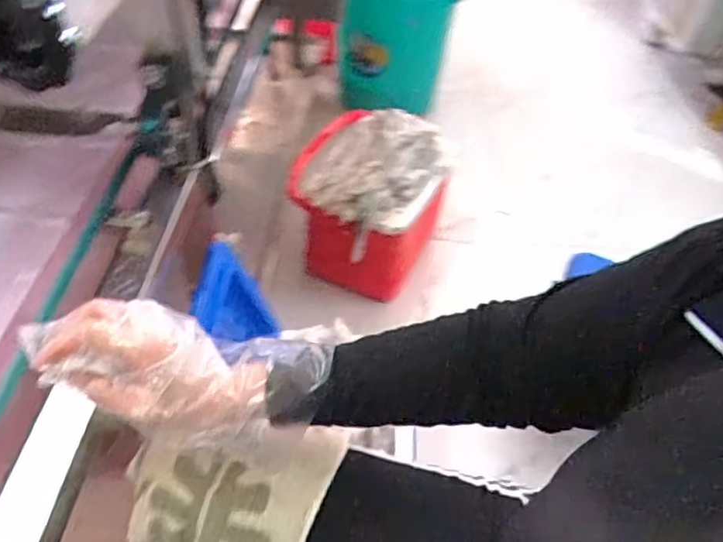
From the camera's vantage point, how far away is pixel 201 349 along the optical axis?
424mm

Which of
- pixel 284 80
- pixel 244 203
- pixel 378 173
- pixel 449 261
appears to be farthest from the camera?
pixel 244 203

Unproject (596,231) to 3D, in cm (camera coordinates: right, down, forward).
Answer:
(59.0, -10.0, 156.3)

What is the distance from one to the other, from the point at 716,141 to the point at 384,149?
1014 mm

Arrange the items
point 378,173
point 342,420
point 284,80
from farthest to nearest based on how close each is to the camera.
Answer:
1. point 284,80
2. point 378,173
3. point 342,420

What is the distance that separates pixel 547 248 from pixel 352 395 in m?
1.102

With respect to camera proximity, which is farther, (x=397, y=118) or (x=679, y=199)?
(x=679, y=199)

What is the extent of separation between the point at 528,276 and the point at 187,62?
3.349 ft

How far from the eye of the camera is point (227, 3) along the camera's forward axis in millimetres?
1568

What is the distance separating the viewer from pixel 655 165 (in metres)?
1.633

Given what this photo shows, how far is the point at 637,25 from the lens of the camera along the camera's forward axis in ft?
6.280

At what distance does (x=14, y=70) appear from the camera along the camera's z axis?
37.3cm

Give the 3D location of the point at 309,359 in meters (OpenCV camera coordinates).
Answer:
(-0.038, 0.064, 0.442)

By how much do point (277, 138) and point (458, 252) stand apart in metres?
0.539

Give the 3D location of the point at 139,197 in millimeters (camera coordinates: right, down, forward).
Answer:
(-270, -90, 735)

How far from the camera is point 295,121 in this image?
1.527 metres

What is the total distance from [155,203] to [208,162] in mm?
88

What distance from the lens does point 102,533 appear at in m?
0.629

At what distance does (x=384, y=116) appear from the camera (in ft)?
3.770

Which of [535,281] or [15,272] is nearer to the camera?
[15,272]

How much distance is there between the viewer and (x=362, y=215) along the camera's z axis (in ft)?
3.440

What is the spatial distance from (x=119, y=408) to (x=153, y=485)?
0.347ft
